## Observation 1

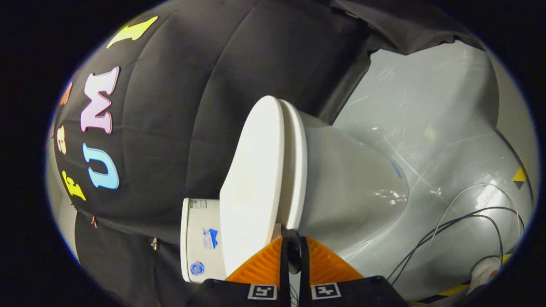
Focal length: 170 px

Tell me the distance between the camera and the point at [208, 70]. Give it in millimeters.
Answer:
It's 549 mm away.
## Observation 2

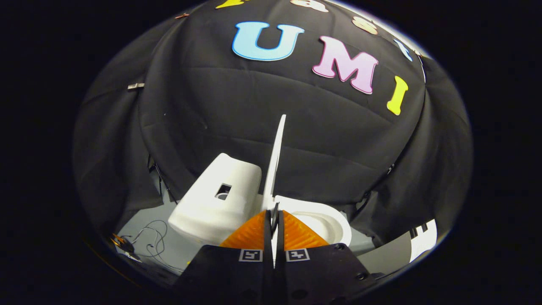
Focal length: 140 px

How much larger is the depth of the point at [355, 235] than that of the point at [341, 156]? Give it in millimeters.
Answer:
155 mm more distance.
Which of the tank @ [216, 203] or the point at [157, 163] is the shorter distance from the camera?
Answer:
The tank @ [216, 203] is nearer the lens.
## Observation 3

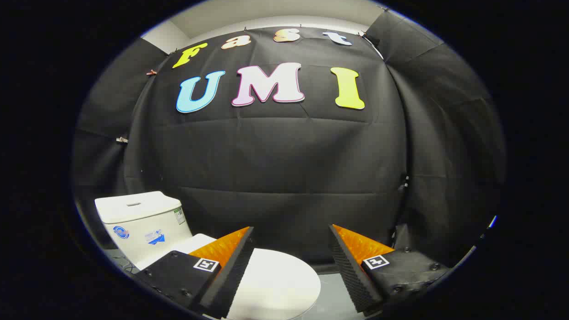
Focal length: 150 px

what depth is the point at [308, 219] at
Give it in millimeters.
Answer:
It's 655 mm away.
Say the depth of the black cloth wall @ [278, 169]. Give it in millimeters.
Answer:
Maybe 670 mm.
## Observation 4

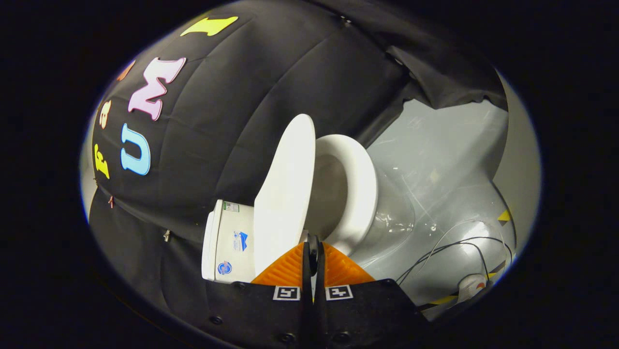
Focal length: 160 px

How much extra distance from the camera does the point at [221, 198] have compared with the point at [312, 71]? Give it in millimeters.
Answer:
Around 323 mm deeper.
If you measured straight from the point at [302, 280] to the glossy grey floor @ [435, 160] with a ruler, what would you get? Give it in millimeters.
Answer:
It's about 720 mm.
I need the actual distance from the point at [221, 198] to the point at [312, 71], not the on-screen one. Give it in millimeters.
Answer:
My estimate is 913 mm.
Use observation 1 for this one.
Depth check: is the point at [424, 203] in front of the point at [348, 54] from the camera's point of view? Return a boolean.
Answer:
true
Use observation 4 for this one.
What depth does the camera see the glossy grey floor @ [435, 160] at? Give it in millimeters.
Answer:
Depth: 531 mm.
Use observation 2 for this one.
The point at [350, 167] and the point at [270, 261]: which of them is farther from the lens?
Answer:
That's the point at [350, 167].
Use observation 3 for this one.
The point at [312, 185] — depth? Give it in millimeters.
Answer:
Close to 660 mm.
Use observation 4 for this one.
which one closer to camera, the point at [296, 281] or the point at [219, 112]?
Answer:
That's the point at [296, 281].
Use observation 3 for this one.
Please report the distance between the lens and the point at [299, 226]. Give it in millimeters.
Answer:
I'd estimate 655 mm.
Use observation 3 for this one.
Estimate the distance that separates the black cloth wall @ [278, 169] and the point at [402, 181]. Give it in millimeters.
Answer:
Around 675 mm.
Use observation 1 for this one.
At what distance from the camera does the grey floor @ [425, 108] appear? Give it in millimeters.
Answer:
The depth is 387 mm.
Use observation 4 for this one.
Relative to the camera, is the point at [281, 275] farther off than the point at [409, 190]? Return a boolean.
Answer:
false
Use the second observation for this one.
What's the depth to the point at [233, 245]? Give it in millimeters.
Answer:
Roughly 77 mm.
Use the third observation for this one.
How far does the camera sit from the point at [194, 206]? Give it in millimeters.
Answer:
The camera is 676 mm from the point at [194, 206].
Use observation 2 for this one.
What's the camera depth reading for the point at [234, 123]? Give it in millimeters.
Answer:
About 670 mm.
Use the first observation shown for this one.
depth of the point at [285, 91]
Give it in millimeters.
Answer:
688 mm or so.
